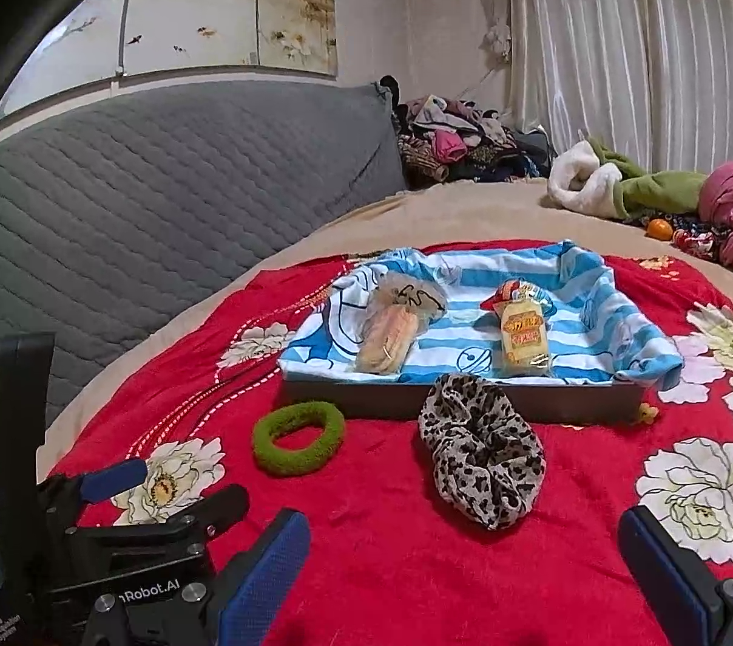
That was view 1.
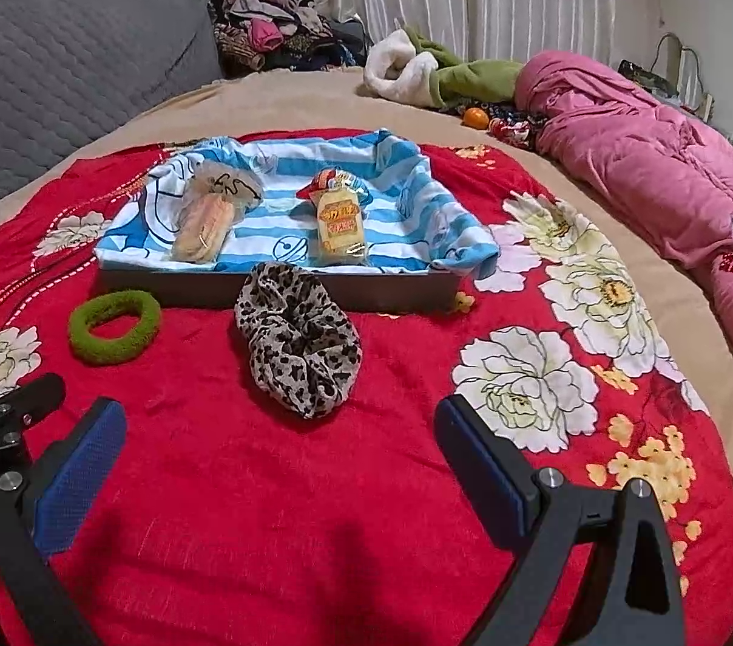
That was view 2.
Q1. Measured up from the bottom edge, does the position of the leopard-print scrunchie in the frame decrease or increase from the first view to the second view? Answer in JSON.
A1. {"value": "increase"}

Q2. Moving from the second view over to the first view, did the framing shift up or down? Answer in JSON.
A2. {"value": "up"}

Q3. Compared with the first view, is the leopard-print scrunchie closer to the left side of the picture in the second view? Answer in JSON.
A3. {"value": "yes"}

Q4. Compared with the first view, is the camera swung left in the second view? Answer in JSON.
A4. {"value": "no"}

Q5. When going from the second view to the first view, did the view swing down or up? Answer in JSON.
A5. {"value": "up"}

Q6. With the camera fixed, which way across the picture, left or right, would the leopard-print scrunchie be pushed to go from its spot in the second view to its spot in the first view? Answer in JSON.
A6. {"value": "right"}

